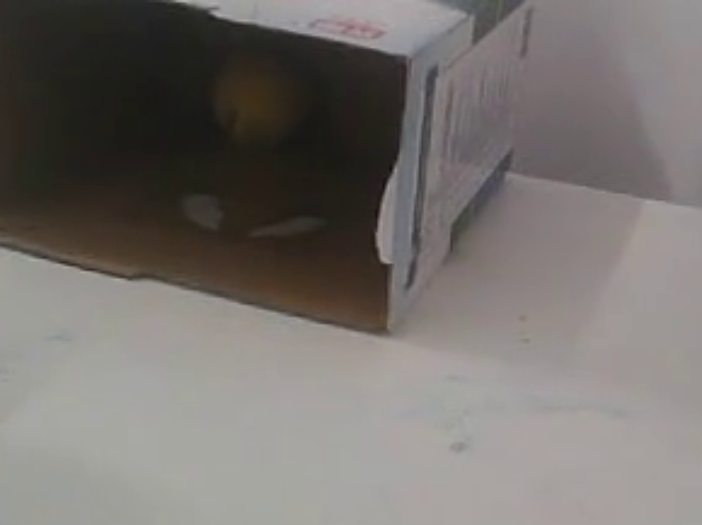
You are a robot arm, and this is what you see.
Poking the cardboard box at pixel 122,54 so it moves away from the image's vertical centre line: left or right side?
Right
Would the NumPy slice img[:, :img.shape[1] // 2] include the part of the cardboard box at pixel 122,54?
Yes
